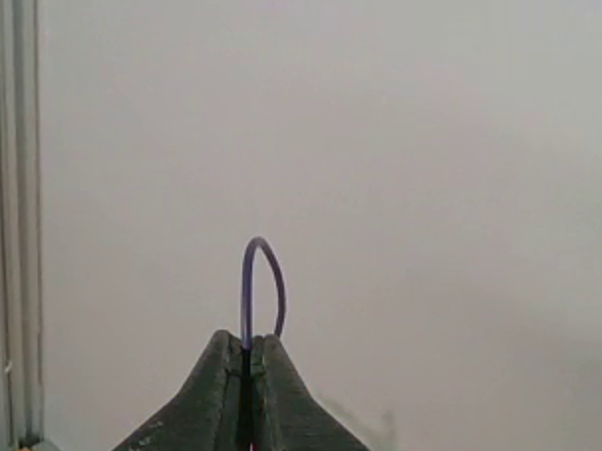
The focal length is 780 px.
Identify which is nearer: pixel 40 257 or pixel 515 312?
pixel 515 312

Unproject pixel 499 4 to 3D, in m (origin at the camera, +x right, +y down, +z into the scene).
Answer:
(0.104, -0.115, 0.415)

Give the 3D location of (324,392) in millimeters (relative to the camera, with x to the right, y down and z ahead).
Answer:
(17, 124, 571)

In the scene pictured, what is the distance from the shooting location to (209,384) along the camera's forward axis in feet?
0.367

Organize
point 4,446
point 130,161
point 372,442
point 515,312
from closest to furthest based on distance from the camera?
point 515,312
point 372,442
point 130,161
point 4,446

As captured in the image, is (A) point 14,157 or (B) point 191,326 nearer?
(B) point 191,326

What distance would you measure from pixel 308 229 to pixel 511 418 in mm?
180

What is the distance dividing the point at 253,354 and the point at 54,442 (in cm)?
81.7

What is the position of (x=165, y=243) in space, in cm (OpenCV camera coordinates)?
(-11.4, 1.5, 64.4)

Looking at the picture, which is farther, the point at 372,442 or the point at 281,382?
the point at 372,442

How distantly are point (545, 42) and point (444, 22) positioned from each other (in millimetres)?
59

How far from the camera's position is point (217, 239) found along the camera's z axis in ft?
1.978

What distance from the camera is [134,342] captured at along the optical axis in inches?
28.05

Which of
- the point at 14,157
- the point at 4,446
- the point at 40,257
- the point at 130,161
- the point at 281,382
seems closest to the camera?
the point at 281,382

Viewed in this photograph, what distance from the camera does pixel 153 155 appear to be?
0.625m

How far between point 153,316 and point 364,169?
27.8 cm

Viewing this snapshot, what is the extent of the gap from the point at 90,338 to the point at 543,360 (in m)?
0.467

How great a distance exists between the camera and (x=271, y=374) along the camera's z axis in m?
0.117

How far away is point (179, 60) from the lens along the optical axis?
577 mm

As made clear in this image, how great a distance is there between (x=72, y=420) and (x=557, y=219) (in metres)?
0.594

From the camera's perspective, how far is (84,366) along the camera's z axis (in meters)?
0.779

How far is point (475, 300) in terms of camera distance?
1.550 ft

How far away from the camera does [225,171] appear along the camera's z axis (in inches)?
22.72
